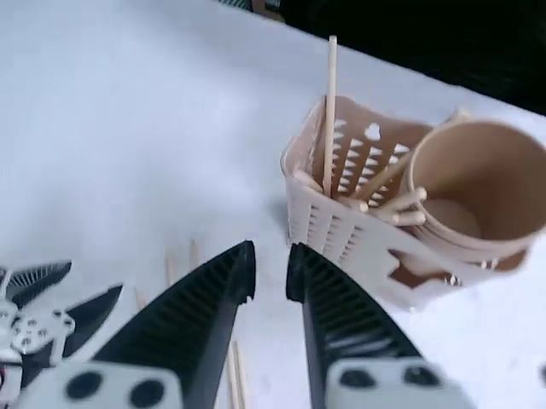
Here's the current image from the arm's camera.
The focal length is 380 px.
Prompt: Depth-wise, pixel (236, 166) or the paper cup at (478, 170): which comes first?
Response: the paper cup at (478, 170)

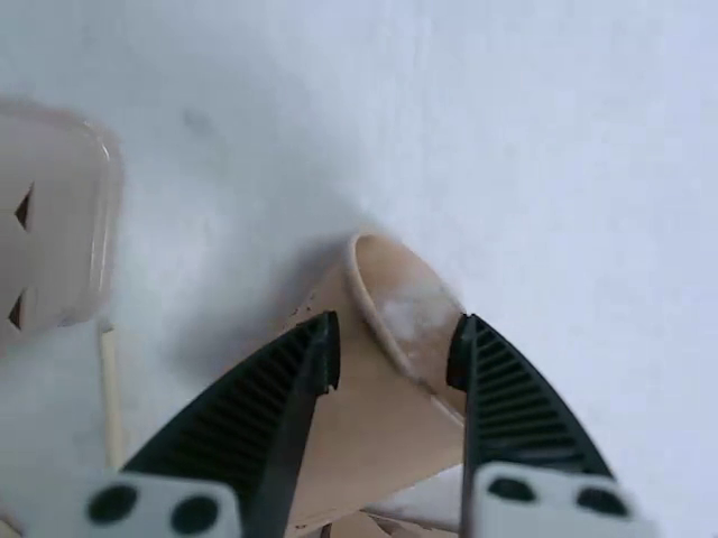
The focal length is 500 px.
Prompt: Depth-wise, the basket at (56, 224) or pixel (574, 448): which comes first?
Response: pixel (574, 448)

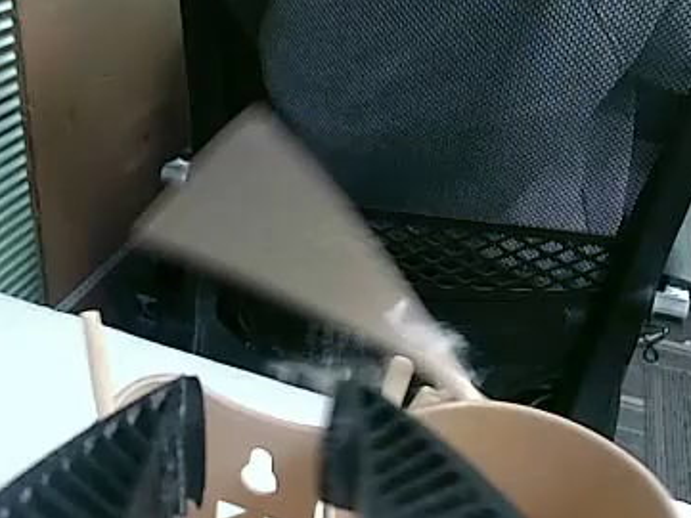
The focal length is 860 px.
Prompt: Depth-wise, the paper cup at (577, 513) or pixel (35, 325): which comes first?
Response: the paper cup at (577, 513)

